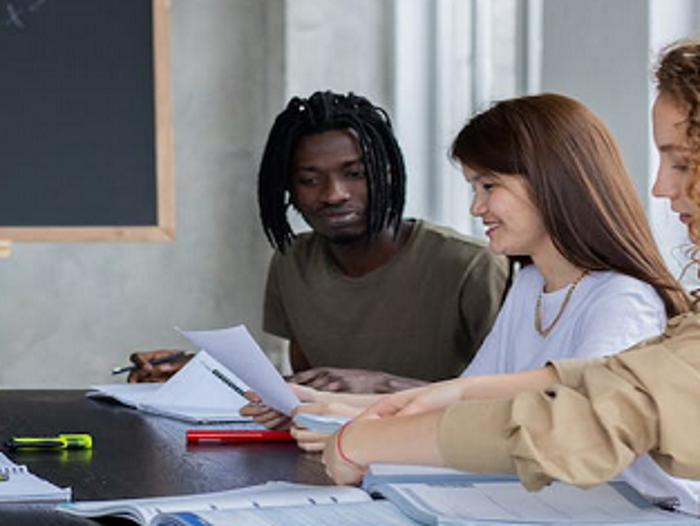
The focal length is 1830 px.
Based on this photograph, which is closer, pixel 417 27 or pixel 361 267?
pixel 361 267

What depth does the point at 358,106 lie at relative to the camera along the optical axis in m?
3.48

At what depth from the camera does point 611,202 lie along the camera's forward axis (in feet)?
8.72

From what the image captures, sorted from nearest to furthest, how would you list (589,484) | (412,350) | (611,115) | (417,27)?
(589,484)
(412,350)
(611,115)
(417,27)

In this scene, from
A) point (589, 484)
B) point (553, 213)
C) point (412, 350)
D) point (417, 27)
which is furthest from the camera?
point (417, 27)

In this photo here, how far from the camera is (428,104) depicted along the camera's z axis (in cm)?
653

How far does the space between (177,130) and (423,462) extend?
5228 mm

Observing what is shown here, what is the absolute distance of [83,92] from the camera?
496 cm

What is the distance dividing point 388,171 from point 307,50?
3.25m

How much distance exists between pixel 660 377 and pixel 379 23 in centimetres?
502

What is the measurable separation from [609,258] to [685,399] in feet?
3.14

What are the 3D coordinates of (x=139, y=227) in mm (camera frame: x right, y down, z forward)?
(-563, -95, 4891)

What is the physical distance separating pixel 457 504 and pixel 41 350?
17.1 ft

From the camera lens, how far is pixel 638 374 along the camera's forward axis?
1701 millimetres

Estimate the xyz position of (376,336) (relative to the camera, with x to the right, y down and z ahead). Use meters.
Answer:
(0.05, 0.13, 3.30)

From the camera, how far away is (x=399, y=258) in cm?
332

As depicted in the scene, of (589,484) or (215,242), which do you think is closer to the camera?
(589,484)

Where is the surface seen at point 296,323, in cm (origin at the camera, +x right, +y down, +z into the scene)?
(-10, 11, 344)

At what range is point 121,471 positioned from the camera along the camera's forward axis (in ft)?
7.22

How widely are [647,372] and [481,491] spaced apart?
381 mm

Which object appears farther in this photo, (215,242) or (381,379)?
(215,242)

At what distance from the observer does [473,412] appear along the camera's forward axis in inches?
70.5

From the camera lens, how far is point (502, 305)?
3053 millimetres
